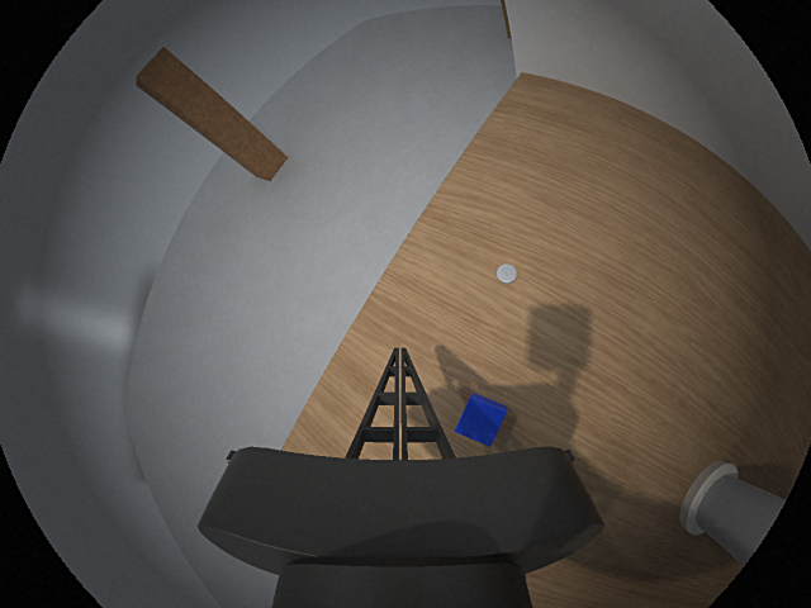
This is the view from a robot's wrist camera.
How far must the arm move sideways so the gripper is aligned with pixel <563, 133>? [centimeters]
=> right 22.1
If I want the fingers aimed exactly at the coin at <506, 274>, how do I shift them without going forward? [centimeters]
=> right 10.6, up 3.2
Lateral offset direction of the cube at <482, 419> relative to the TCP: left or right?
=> right
